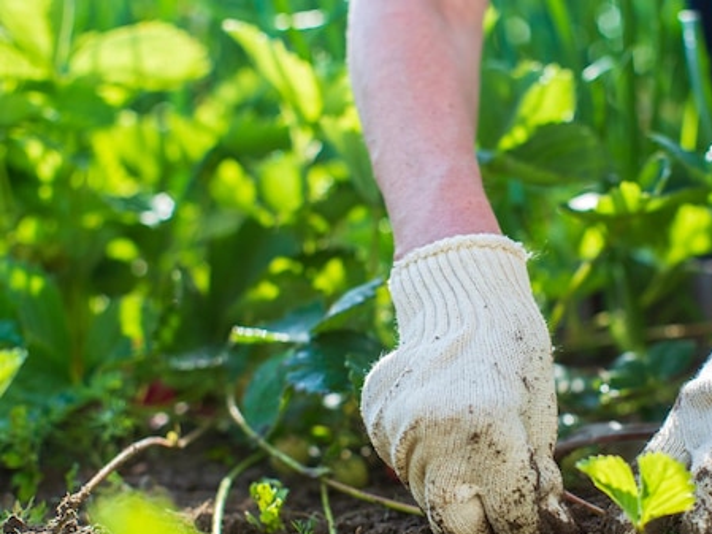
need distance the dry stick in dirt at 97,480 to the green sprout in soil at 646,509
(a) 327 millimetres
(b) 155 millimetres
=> (a) 327 millimetres
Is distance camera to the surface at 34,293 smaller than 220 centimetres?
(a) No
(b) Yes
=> (b) Yes
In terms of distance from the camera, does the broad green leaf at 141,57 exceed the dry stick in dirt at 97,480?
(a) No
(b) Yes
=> (b) Yes
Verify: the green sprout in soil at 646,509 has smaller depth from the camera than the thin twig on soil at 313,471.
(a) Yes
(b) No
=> (a) Yes
